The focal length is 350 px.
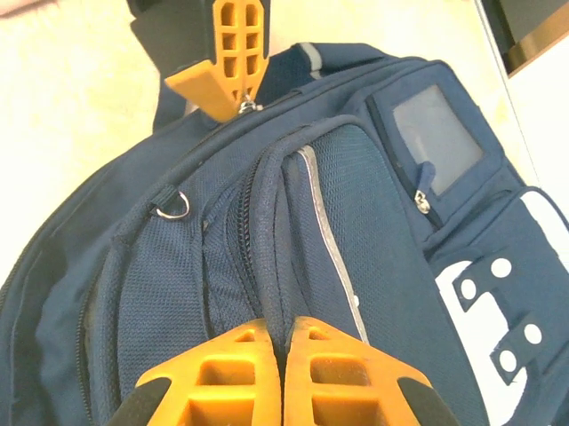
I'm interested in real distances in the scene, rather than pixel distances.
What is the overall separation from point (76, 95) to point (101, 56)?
1.89 inches

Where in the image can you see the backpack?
[356,222]

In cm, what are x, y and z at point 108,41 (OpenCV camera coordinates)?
(-16.1, -15.5, 31.1)

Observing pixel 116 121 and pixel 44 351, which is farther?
pixel 116 121

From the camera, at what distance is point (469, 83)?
1.555 ft

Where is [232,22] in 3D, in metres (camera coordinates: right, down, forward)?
(-0.027, -0.093, 0.170)

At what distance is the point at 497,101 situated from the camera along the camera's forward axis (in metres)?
0.483

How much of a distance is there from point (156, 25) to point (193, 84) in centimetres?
2.9

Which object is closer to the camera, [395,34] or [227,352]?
[227,352]

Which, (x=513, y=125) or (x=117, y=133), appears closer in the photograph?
(x=117, y=133)

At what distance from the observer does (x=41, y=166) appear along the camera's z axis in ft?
0.825

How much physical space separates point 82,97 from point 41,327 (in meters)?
0.194

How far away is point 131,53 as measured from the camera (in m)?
0.315

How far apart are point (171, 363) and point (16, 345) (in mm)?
152

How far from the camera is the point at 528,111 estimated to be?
548 mm

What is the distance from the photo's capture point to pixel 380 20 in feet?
1.486

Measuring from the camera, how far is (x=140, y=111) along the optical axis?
0.974 ft

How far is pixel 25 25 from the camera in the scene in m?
0.287
